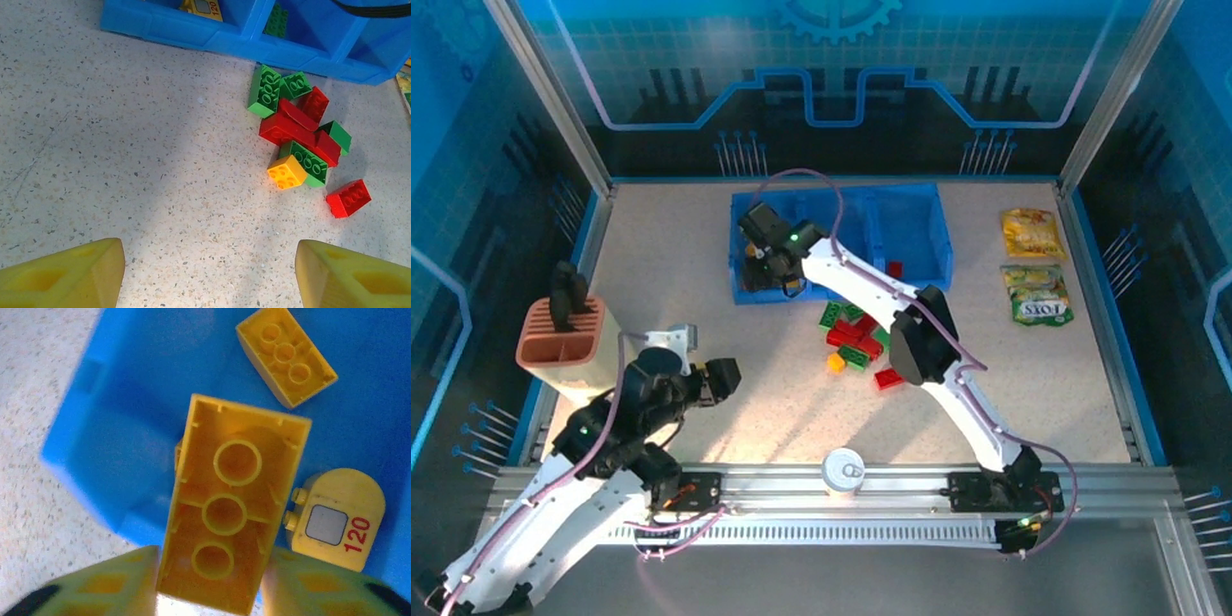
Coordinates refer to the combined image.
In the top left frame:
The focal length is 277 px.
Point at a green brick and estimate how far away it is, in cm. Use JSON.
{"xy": [276, 23], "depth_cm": 39.1}
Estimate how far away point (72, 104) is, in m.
0.246
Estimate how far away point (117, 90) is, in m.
0.271
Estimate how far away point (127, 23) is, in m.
0.256
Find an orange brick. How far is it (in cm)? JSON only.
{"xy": [287, 172], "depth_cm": 30.9}
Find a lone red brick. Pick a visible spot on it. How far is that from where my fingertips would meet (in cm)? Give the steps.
Where the fingertips would meet: at (209, 253), depth ≈ 9.3 cm
Lone red brick: at (347, 198), depth ≈ 35.8 cm
Forward = object depth - fingertip depth = 35.8 - 9.3 = 26.5 cm
Right of the fingertips ≈ 18.4 cm
Down from the fingertips ≈ 2.6 cm
Distance = sqrt(forward^2 + right^2 + down^2) = sqrt(26.5^2 + 18.4^2 + 2.6^2) = 32.4 cm
